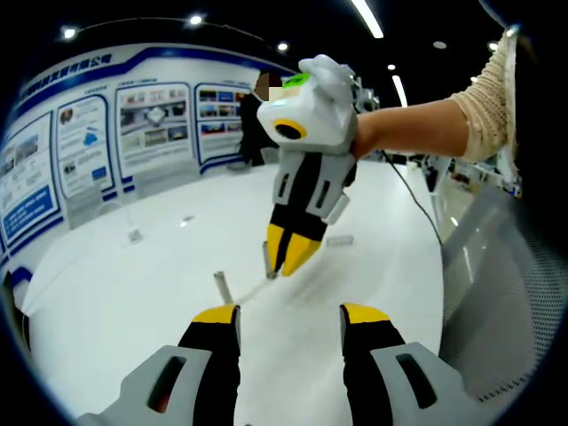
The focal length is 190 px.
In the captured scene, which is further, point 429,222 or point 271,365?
point 429,222

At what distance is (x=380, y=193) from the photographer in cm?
64.0

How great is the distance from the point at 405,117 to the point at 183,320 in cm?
36.9

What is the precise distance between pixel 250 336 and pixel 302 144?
8.00 inches

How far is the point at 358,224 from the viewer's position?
409 mm

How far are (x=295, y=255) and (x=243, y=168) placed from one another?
104.5 centimetres

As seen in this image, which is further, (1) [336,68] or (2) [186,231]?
(2) [186,231]

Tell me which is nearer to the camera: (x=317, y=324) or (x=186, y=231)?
(x=317, y=324)

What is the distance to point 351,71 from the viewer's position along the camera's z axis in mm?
1872

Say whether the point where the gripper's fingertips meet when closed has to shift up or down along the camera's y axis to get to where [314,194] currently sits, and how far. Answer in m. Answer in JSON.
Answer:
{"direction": "up", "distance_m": 0.080}

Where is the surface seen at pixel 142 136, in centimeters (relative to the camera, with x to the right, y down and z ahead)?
(-156.5, -88.5, 144.7)

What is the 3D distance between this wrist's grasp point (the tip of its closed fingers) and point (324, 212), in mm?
85

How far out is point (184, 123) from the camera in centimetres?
180.6

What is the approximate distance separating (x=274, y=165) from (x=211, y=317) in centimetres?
138.9

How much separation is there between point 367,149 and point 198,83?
2.557 m

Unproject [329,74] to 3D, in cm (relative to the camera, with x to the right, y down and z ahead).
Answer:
(3.1, -10.4, 10.5)

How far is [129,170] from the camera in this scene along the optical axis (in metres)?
1.434

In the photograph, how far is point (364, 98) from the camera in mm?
2480

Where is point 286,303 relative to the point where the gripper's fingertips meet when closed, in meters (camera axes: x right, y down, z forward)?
(-0.005, 0.048, 0.102)

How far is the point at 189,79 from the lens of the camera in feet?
5.329

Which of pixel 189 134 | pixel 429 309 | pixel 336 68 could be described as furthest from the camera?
pixel 189 134

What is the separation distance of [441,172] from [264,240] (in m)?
1.141

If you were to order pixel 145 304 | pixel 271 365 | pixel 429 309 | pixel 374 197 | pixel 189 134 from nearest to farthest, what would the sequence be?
1. pixel 271 365
2. pixel 429 309
3. pixel 145 304
4. pixel 374 197
5. pixel 189 134

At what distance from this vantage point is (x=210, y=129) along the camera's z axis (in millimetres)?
2112

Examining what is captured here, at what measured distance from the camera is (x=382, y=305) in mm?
196

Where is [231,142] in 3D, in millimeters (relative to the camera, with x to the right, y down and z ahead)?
(-783, -1058, 2410)

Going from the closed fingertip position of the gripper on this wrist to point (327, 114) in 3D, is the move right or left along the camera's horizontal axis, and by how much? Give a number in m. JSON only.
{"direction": "right", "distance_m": 0.026}
